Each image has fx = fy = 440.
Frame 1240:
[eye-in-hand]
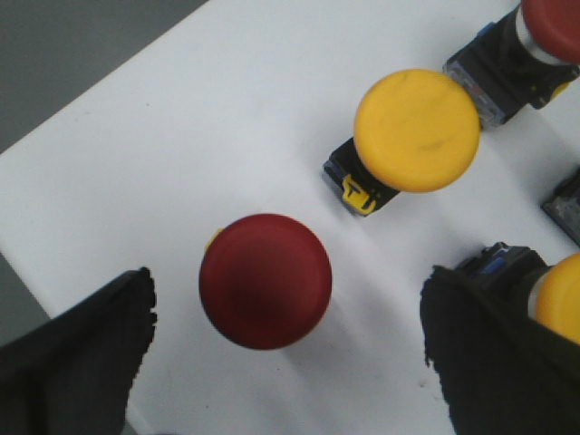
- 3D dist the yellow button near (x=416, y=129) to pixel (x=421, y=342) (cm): 11
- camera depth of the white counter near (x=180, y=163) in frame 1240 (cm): 21
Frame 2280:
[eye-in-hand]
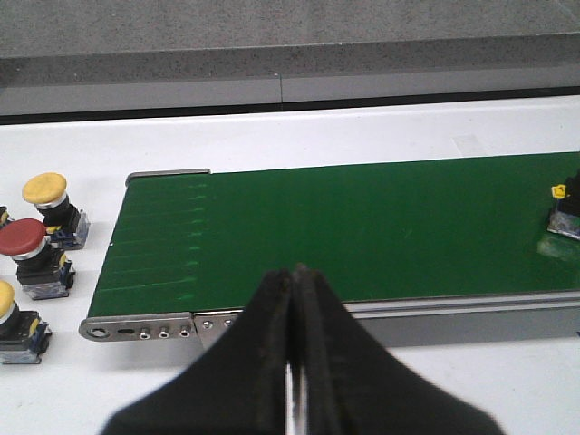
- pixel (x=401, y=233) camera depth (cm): 36
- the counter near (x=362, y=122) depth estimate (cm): 59
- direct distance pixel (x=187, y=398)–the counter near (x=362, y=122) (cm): 55
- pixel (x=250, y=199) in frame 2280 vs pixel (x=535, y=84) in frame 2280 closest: pixel (x=250, y=199) in frame 2280
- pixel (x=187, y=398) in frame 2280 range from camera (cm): 6
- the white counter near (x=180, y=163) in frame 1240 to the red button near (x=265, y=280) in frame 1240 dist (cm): 10
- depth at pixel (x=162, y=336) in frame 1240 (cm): 19
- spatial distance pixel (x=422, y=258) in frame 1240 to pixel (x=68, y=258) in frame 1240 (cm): 16
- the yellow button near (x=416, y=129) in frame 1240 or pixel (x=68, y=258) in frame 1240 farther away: pixel (x=68, y=258) in frame 1240
